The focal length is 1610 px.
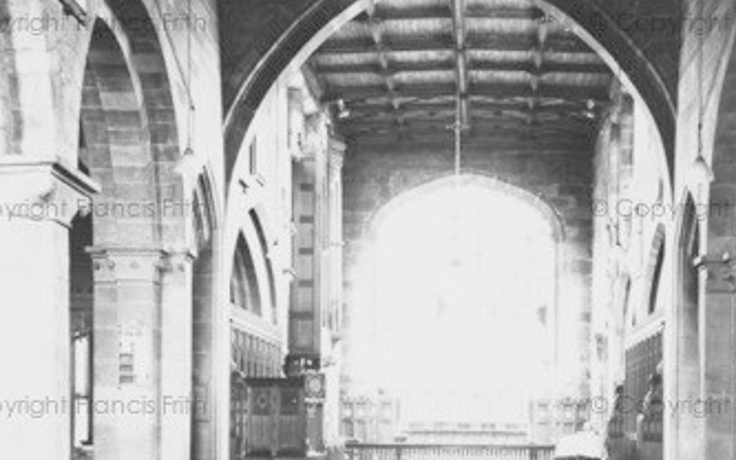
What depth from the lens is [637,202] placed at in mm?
26923

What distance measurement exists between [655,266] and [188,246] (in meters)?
8.98

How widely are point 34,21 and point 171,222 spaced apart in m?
6.45

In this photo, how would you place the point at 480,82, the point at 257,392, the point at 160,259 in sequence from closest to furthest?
the point at 160,259 → the point at 257,392 → the point at 480,82

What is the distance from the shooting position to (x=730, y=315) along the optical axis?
19.1 m

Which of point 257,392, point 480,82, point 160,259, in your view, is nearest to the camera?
point 160,259

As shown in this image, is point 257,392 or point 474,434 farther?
point 474,434

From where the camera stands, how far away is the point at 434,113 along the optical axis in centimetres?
3459

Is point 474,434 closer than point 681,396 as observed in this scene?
No

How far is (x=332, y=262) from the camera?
34419 millimetres

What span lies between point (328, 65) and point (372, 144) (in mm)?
5901

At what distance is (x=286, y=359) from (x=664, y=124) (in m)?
9.60

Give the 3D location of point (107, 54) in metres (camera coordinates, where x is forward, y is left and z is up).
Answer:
(17.69, 2.85, 1.92)

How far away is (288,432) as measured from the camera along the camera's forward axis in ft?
74.4

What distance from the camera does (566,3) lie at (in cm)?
2144

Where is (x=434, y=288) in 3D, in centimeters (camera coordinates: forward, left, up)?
(3752, -155, -137)

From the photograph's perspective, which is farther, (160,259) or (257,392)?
(257,392)

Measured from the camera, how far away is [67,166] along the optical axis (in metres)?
13.0

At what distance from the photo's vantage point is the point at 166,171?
19061 mm

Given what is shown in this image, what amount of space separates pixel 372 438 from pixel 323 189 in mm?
6466

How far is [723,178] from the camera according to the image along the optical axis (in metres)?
18.9

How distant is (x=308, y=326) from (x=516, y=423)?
25.6 feet

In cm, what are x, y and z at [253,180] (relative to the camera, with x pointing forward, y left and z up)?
(2517, 179, 78)
